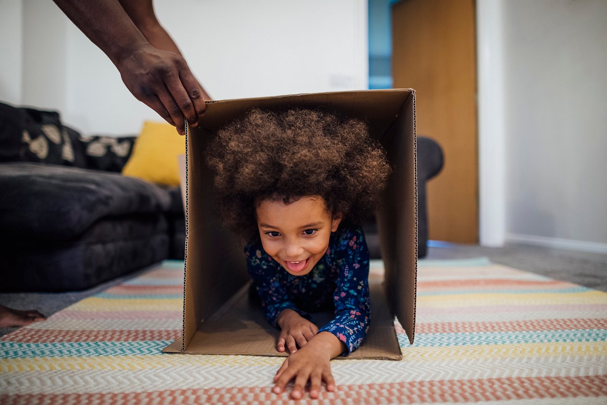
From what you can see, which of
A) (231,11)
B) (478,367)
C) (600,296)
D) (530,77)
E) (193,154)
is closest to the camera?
(478,367)

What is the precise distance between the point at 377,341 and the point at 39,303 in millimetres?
1040

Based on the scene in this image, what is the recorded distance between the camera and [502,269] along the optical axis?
1.62 meters

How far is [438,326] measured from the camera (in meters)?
0.89

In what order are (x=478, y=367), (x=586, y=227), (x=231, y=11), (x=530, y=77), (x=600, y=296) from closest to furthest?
(x=478, y=367), (x=600, y=296), (x=586, y=227), (x=530, y=77), (x=231, y=11)

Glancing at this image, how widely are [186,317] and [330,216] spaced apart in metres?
0.35

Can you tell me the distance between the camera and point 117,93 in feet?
9.89

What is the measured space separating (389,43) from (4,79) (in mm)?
3134

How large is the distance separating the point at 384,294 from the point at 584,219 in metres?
1.77

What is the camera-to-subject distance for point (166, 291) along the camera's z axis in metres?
1.28

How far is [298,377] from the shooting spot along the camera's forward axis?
56 cm

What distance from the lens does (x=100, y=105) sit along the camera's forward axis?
9.93 feet

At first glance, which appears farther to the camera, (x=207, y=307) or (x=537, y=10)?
(x=537, y=10)

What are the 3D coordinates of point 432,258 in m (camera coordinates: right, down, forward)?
(0.73, 0.31, 2.11)

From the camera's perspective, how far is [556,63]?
238 cm

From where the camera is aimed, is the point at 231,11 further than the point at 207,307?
Yes

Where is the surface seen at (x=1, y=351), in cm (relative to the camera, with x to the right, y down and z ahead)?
(-58, 29, 72)

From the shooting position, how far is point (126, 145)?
246cm

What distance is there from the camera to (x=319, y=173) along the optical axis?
706 millimetres

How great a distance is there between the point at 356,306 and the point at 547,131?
2.37m

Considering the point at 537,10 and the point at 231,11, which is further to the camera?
the point at 231,11

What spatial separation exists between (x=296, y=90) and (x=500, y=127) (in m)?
1.67

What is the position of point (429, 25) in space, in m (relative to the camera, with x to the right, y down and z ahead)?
(1.11, -1.55, 3.29)
